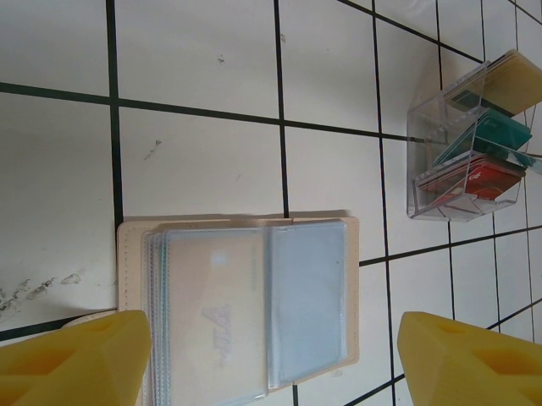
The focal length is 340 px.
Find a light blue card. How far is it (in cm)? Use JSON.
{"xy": [306, 299], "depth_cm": 20.9}
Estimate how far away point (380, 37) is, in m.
0.274
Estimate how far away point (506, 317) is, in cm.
39.3
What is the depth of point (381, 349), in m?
0.261
